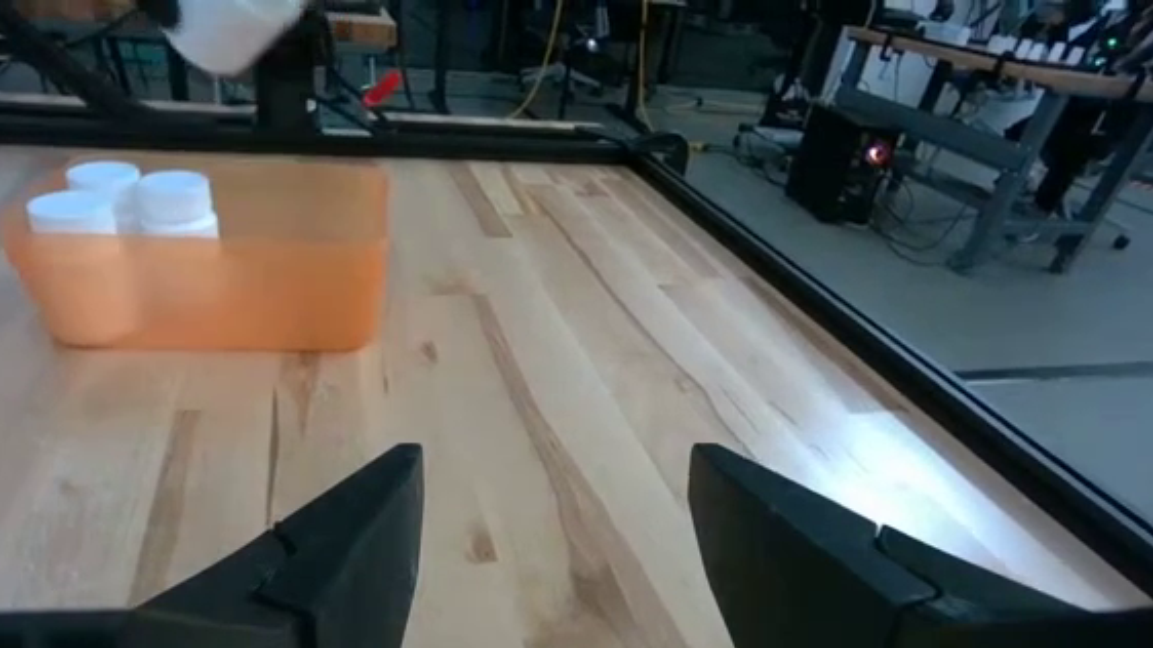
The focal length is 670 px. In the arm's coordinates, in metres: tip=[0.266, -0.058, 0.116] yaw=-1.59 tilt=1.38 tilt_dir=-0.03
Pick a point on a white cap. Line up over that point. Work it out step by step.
White cap: pixel (173, 193)
Where the gripper would land: below the image
Gap right in the image ≈ -0.189 m
Gap up in the image ≈ 0.269 m
Image right, in the arm's axes = (cos(yaw), sin(yaw)) = (cos(-1.59), sin(-1.59)) = (-0.019, -1.000)
Image up, in the arm's axes = (-sin(yaw), cos(yaw)) = (1.000, -0.019)
Move = gap right * image right + gap up * image up = -0.189 * (-0.019, -1.000) + 0.269 * (1.000, -0.019) = (0.273, 0.184) m
Goal = tip + move = (0.266, -0.058) + (0.273, 0.184) = (0.539, 0.126) m
Length of the move = sqrt(0.273^2 + 0.184^2) = 0.329 m
Lined up already (within 0.02 m)? 0.329 >= 0.02, so no
